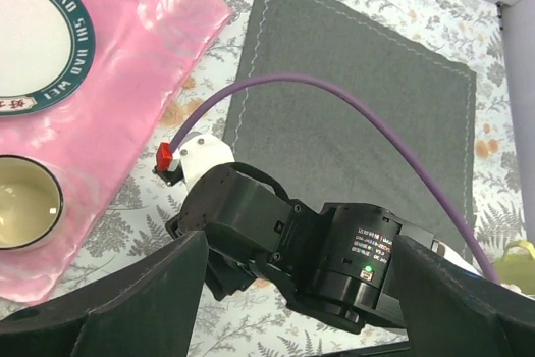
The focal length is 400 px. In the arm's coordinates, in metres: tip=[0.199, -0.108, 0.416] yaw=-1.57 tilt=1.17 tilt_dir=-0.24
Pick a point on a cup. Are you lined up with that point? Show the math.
Cup: pixel (22, 193)
Where the gripper would land if lowered vertically: (142, 273)
Error right in the picture ≈ -0.134 m
Error up in the picture ≈ 0.083 m
Picture right, in the arm's axes = (cos(yaw), sin(yaw)) = (cos(-1.57), sin(-1.57)) = (0.001, -1.000)
Picture up, in the arm's axes = (-sin(yaw), cos(yaw)) = (1.000, 0.001)
Move = error right × picture right + error up × picture up = -0.134 × (0.001, -1.000) + 0.083 × (1.000, 0.001) = (0.083, 0.134) m
Goal = tip + move = (0.199, -0.108) + (0.083, 0.134) = (0.282, 0.026) m
Length of the move = √(0.083² + 0.134²) = 0.158 m
Lined up (within 0.02 m)? 0.158 ≥ 0.02, so no
